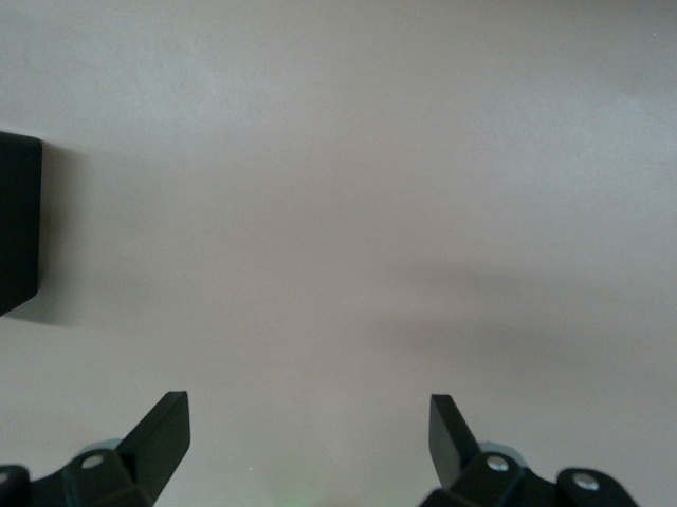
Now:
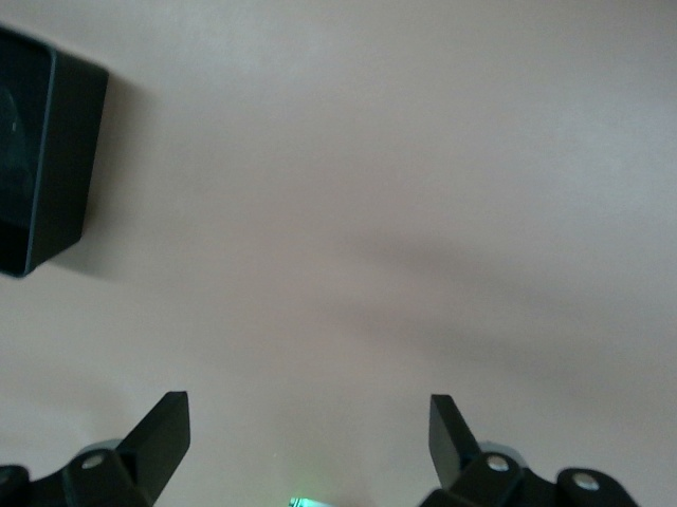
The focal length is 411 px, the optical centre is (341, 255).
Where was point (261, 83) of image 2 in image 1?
[173, 129]
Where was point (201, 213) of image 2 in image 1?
[142, 251]
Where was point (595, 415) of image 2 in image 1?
[543, 383]
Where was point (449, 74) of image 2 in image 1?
[333, 93]
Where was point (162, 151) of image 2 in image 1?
[98, 202]
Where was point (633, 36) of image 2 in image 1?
[484, 35]
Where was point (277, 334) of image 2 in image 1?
[229, 351]
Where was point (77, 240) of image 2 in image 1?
[35, 293]
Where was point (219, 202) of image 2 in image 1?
[155, 238]
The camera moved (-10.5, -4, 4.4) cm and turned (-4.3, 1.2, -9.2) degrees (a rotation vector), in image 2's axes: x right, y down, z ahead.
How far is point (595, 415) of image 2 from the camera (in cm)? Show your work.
Match in image 1: (543, 383)
Lens distortion: small
With the camera's turn undone = (543, 383) rotated by (4.3, -1.2, 9.2) degrees = (508, 378)
Parallax in x = 508 − 595 = -87 px
Pixels from centre = 508 − 341 = 167 px
Depth = (focal length × move right − pixels from centre × move ahead) ÷ parallax = (411 × (-10.5) − 167 × 4.4) ÷ (-87) = (-4315.5 − 734.8) ÷ (-87) = -5050.3 ÷ (-87) = 58.0 cm
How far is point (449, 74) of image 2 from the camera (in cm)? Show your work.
Match in image 1: (333, 93)
Lens distortion: small
With the camera's turn undone = (333, 93) rotated by (4.3, -1.2, 9.2) degrees = (353, 56)
Parallax in x = 353 − 449 = -96 px
Pixels from centre = 353 − 341 = 12 px
Depth = (focal length × move right − pixels from centre × move ahead) ÷ parallax = (411 × (-10.5) − 12 × 4.4) ÷ (-96) = (-4315.5 − 52.8) ÷ (-96) = -4368.3 ÷ (-96) = 45.5 cm
